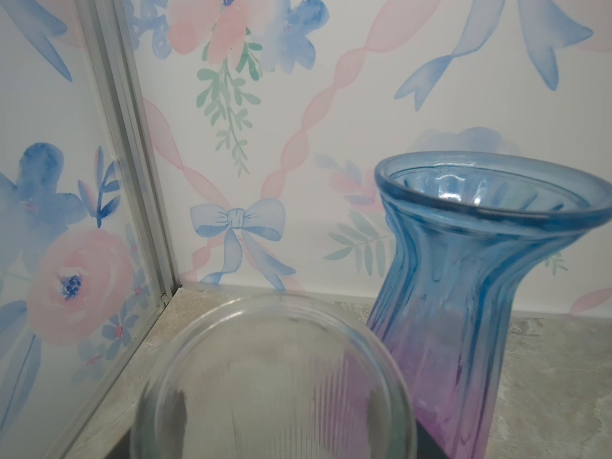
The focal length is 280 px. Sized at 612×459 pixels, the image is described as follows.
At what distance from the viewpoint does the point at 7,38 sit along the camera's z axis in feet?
0.70

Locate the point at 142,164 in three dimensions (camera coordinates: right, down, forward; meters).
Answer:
(-0.213, -0.079, 0.349)

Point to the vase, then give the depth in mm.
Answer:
[489,269], 139 mm

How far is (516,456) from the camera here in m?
0.25

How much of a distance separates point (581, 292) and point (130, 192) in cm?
62.0

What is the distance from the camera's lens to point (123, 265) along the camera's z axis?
0.36 metres

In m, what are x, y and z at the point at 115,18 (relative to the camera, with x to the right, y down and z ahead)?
(-0.210, -0.216, 0.300)

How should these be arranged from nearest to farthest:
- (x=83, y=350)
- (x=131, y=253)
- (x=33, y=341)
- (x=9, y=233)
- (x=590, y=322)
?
(x=9, y=233) → (x=33, y=341) → (x=83, y=350) → (x=131, y=253) → (x=590, y=322)

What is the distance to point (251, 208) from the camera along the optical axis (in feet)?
1.31

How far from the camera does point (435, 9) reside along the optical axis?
0.31 metres

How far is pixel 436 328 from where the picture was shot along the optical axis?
0.547 feet

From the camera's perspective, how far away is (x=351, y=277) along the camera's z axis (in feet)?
1.41

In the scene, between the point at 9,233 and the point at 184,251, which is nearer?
the point at 9,233

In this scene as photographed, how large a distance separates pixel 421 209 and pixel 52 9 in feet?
1.20

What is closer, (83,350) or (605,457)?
(605,457)

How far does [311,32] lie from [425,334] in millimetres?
299

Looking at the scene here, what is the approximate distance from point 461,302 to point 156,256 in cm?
39.5

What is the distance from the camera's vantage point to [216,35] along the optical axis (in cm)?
31.6
